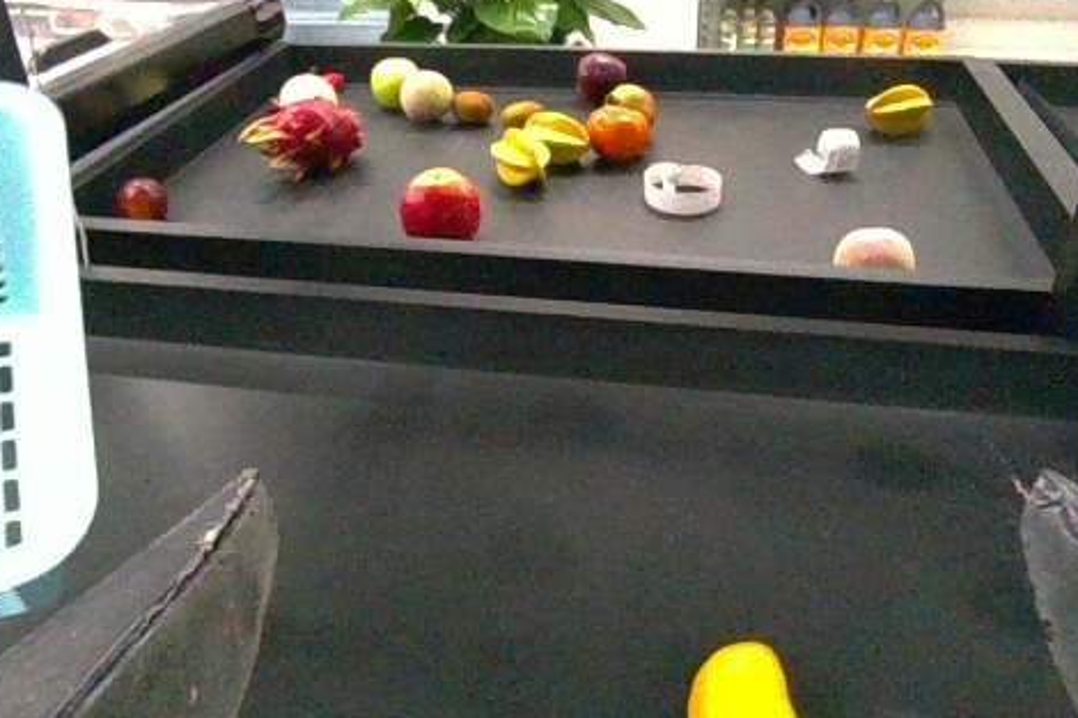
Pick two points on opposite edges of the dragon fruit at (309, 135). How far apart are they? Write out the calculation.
Real span ≈ 12.0 cm
Endpoints: (273, 107), (343, 162)
Span in the image = sqrt((343 - 273)^2 + (162 - 107)^2) = 89 px
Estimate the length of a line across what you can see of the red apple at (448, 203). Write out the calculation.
Real span ≈ 9.1 cm
Endpoints: (402, 201), (480, 205)
Span in the image = sqrt((480 - 402)^2 + (205 - 201)^2) = 78 px
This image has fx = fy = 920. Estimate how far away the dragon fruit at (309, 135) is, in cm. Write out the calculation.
Distance = focal length * real span / span in the image = 920 * 12.0 / 89 = 124.0 cm
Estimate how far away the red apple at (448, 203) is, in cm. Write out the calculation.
Distance = focal length * real span / span in the image = 920 * 9.1 / 78 = 107.3 cm
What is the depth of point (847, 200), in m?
1.19
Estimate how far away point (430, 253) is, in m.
0.95
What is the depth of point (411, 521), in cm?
69.7
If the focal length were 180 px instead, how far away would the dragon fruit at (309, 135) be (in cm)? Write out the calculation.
Distance = focal length * real span / span in the image = 180 * 12.0 / 89 = 24.3 cm
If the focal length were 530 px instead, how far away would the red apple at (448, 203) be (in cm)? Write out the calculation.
Distance = focal length * real span / span in the image = 530 * 9.1 / 78 = 61.8 cm
